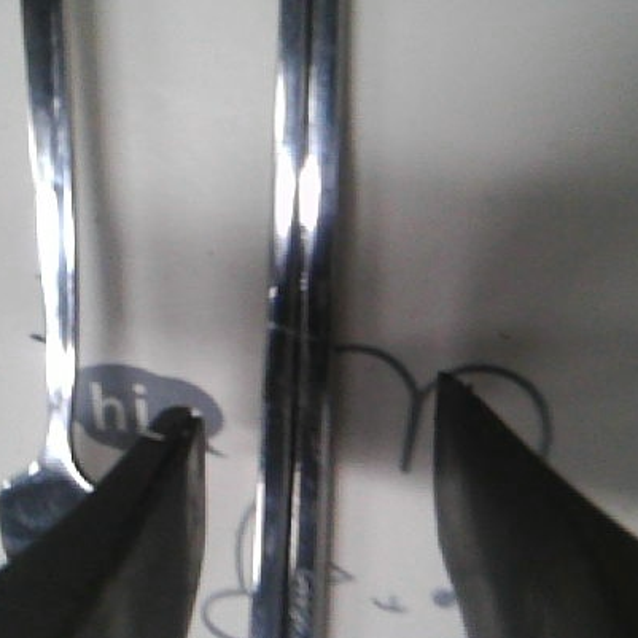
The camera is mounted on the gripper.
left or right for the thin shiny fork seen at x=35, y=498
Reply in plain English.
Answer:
Easy: left.
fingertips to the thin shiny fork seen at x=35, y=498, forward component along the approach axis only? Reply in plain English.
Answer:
18 mm in the pointing direction.
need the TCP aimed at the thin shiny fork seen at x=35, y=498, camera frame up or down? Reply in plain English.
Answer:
Camera frame says down.
